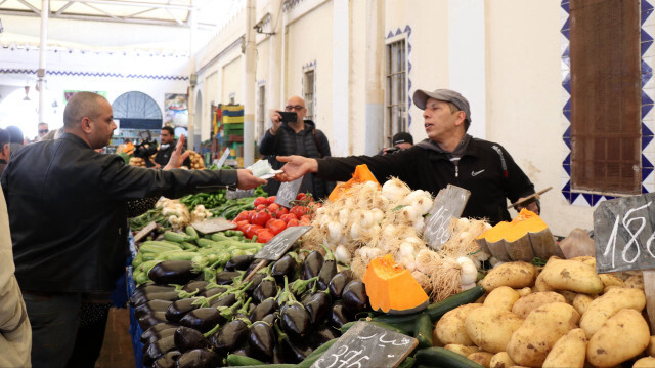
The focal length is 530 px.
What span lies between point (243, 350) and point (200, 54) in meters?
23.9

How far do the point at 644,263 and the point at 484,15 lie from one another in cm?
452

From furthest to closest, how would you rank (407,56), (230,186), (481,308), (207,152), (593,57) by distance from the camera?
(207,152) > (407,56) > (593,57) > (230,186) > (481,308)

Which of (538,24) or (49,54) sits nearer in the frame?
(538,24)

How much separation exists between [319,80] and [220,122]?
20.4 feet

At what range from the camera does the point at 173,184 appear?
3.06 meters

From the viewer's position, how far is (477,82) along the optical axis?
550cm

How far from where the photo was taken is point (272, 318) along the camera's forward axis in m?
1.88

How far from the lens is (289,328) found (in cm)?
177

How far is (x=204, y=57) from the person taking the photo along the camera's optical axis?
2294 cm

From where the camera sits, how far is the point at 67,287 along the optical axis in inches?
113

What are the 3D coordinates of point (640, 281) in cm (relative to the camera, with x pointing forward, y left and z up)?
(147, -87, -27)

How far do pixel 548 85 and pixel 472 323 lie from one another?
12.5 ft

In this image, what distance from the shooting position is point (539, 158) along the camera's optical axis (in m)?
4.85

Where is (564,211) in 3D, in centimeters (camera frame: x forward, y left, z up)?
(461, -207, -24)

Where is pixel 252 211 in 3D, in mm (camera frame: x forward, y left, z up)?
(4191, 598, -220)

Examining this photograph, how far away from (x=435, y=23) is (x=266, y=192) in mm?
2849

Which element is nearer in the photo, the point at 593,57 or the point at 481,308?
the point at 481,308

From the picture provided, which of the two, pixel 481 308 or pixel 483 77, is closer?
pixel 481 308

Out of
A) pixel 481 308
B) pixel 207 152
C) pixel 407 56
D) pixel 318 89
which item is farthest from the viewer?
pixel 207 152

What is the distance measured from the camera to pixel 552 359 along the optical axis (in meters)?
1.22

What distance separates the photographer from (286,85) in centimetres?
1205

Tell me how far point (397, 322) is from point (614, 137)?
3.26 meters
